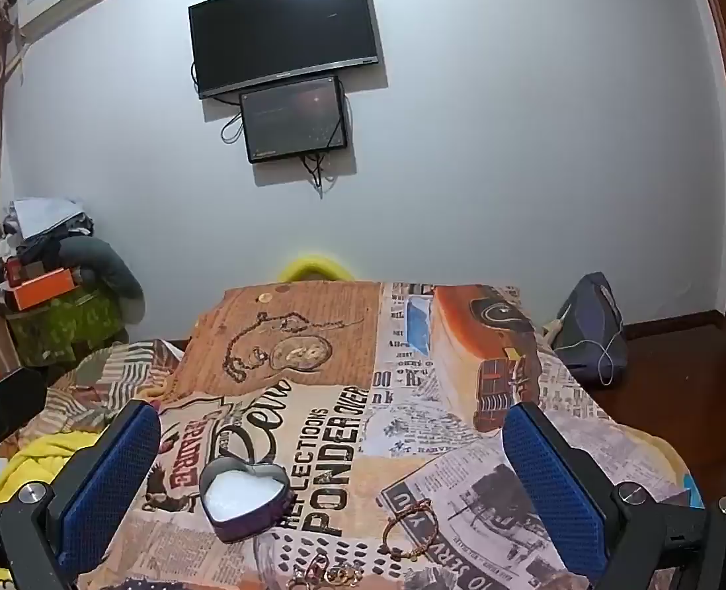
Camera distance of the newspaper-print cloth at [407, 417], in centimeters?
55 cm
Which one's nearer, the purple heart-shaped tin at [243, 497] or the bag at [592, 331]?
the purple heart-shaped tin
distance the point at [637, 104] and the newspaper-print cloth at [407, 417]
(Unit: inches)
67 in
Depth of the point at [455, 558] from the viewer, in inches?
13 in
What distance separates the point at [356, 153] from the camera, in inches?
60 in
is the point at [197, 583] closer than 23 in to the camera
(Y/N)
Y
